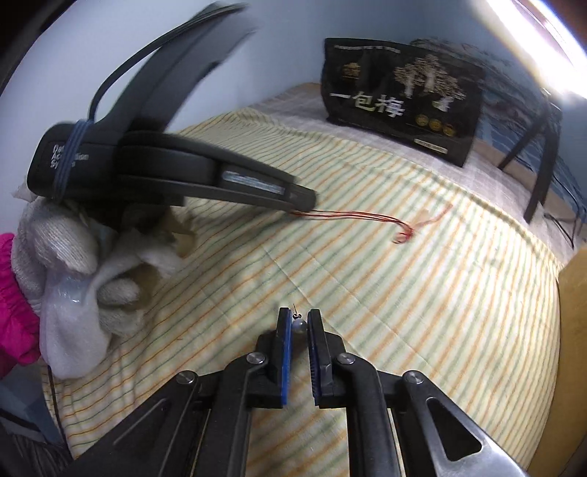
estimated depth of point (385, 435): 4.3 cm.
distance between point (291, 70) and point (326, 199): 46.1 cm.
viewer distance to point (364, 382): 6.6 cm.
